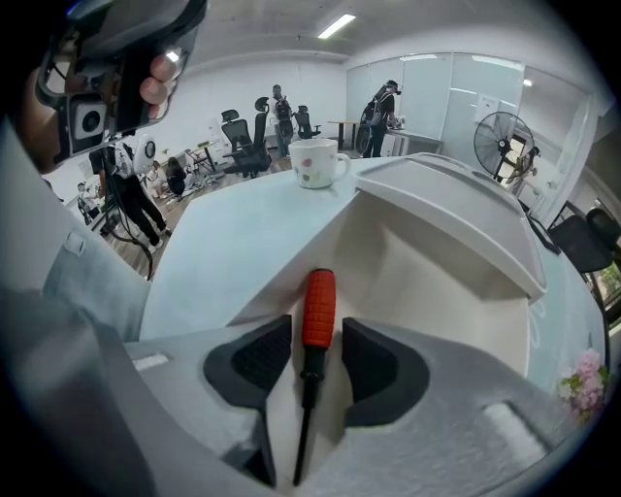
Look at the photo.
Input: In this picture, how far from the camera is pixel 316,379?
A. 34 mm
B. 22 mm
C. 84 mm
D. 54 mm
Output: C
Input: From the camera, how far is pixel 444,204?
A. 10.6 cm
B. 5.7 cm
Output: A
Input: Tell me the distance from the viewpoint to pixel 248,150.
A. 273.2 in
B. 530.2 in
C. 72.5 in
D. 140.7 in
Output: C
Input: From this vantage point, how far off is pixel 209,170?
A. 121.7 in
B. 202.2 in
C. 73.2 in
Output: A
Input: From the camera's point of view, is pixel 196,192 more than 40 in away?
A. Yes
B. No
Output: A
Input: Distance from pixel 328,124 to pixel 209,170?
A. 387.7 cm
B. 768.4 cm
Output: A
